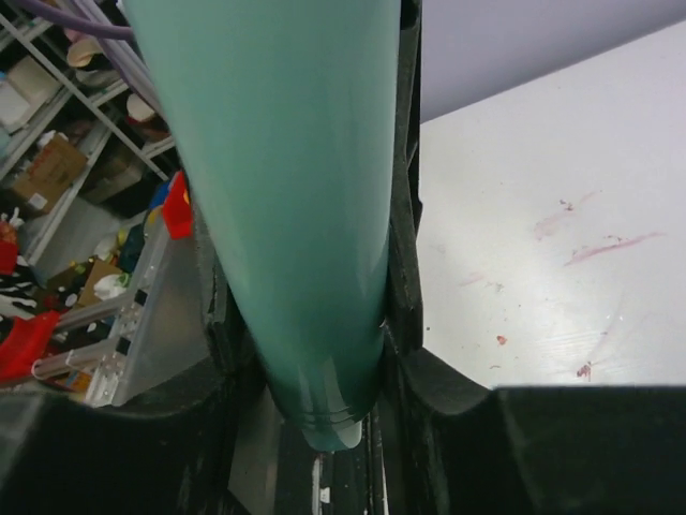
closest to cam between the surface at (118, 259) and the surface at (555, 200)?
the surface at (555, 200)
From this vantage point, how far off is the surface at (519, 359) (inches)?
19 in
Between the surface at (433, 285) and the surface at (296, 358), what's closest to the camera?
the surface at (296, 358)
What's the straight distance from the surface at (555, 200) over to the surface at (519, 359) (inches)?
10 in
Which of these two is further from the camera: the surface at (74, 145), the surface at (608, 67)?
the surface at (74, 145)
